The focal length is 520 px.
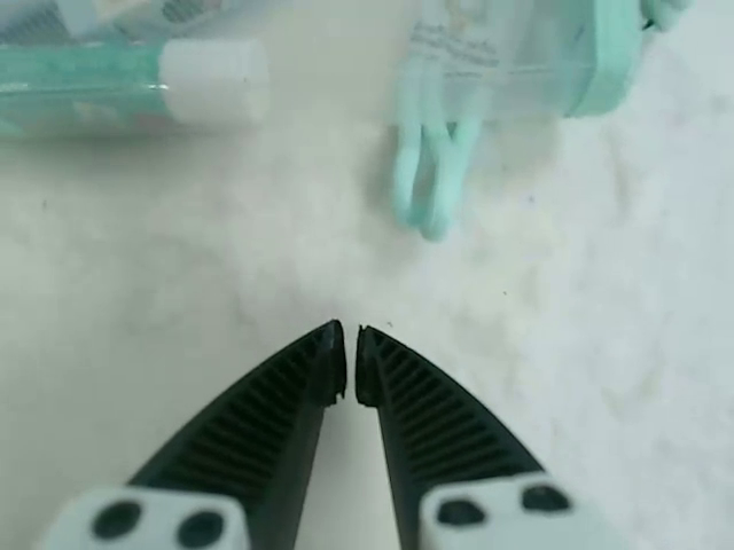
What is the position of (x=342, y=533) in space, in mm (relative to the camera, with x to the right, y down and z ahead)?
(-10, 70, 142)

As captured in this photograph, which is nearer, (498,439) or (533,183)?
(498,439)

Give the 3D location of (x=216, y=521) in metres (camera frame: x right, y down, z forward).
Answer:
(-0.022, 0.034, 0.072)

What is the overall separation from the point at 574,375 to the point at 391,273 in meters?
0.059

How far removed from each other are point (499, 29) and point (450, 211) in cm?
5.8

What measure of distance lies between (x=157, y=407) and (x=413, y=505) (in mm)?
96

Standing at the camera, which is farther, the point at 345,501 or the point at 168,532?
the point at 345,501

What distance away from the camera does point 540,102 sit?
153mm

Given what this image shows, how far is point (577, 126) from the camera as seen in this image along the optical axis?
0.156m

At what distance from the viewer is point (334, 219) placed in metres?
0.156

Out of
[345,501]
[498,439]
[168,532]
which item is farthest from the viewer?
[345,501]

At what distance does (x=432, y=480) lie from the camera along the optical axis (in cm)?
8.5

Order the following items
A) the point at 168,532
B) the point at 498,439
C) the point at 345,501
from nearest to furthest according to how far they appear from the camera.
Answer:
the point at 168,532, the point at 498,439, the point at 345,501

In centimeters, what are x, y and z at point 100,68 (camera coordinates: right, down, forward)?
(-7.6, -5.7, 14.2)

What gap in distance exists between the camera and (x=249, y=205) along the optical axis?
15.7 cm

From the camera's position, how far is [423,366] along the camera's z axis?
118 millimetres

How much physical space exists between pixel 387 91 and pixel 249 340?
86 mm

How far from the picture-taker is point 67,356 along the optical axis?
0.500 ft

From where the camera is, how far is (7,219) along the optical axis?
159 millimetres

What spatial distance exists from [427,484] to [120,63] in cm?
13.4

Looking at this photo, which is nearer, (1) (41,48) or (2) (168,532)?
(2) (168,532)

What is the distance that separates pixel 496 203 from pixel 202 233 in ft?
0.291

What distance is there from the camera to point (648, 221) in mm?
151
